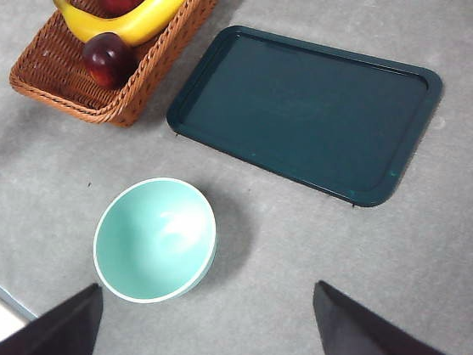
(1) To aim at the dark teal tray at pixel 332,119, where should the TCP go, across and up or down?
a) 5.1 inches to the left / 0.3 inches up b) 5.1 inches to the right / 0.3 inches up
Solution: b
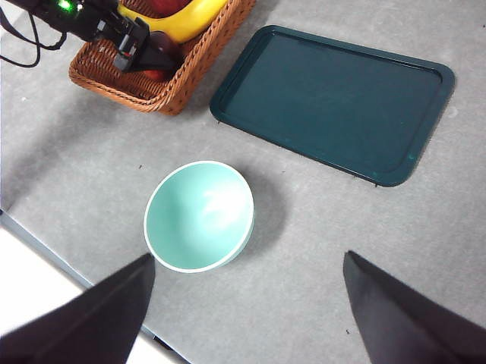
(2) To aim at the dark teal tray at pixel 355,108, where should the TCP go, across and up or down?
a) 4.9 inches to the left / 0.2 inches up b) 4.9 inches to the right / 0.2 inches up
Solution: b
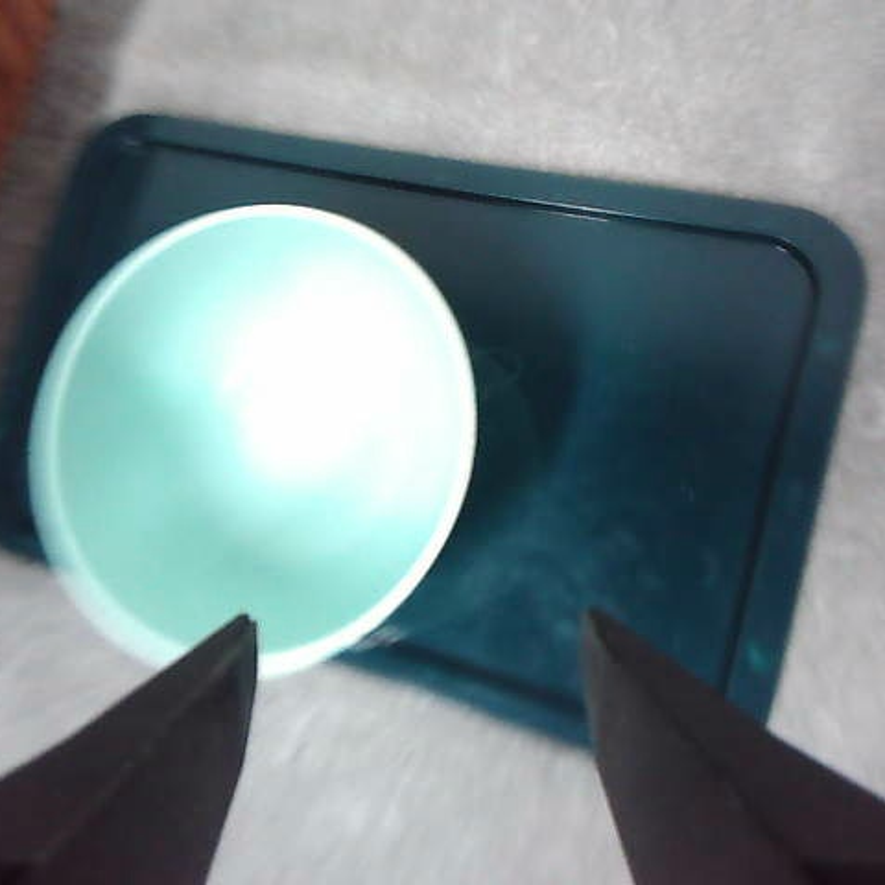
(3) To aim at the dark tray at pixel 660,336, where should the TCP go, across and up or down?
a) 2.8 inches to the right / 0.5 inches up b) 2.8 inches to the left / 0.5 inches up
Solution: a
